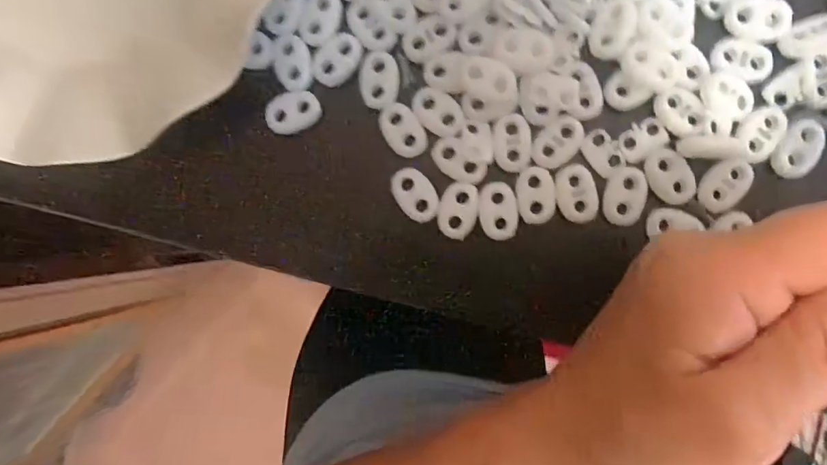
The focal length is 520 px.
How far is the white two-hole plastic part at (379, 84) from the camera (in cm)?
20.8
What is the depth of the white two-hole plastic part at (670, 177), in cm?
20.1
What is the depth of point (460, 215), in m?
0.205
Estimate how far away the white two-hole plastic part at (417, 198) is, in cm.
20.8
